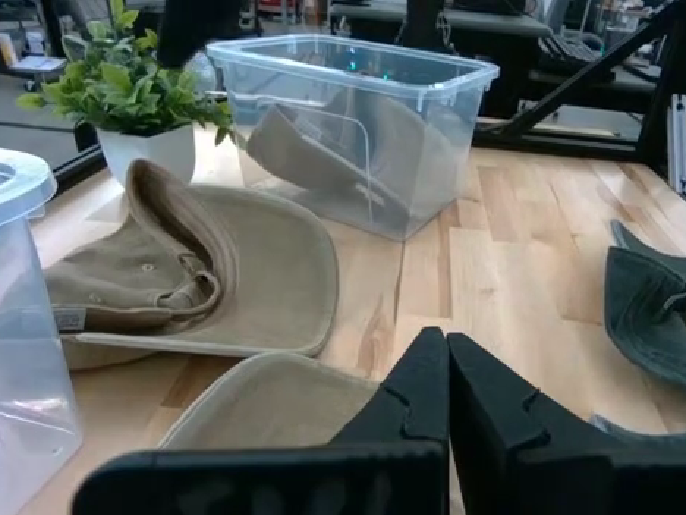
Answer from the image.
Q1. How far off is the tan hat near x=208, y=279 from the hand's fingertips?
A1. 30.2 cm

